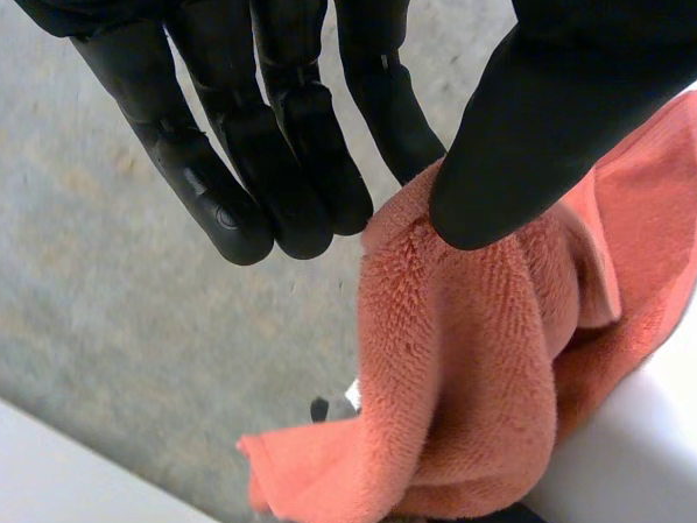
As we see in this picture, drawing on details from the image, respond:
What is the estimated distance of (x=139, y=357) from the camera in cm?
59.1

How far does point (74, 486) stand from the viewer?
0.526 meters

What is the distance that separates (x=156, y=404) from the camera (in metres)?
0.604

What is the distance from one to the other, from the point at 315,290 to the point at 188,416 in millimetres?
240

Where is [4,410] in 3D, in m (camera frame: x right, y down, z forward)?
(-0.408, 0.177, 0.541)

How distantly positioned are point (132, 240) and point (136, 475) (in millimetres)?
312

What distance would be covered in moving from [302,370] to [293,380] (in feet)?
0.060

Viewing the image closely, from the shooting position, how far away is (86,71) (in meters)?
0.536

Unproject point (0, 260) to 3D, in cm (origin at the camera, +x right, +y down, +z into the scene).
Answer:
(-41.2, -0.1, 54.2)

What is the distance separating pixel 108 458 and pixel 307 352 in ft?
0.954

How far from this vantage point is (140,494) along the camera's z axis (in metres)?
0.583

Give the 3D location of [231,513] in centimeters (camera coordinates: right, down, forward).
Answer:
(-16.6, 35.8, 64.5)

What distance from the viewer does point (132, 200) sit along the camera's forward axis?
1.854 ft

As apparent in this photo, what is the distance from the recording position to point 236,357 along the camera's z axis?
0.617 m

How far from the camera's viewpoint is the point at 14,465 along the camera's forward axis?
20.07 inches

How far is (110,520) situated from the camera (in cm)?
52.4

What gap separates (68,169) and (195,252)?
0.174 meters

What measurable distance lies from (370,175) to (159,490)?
511 millimetres
